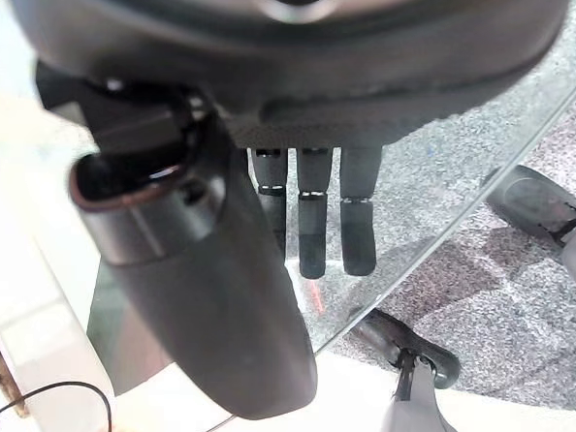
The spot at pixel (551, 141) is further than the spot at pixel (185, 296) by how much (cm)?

40.8

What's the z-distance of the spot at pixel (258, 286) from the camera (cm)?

7.2

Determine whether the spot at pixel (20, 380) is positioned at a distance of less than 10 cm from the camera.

Nope

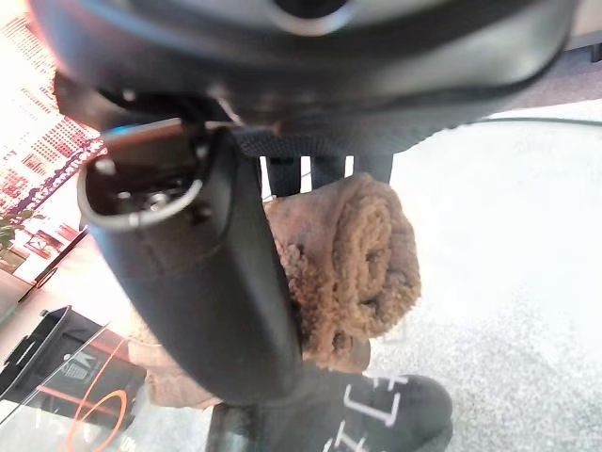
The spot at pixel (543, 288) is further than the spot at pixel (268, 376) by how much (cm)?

33.1

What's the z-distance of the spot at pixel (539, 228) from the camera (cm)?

48.3

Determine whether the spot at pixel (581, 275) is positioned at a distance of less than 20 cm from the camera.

Nope

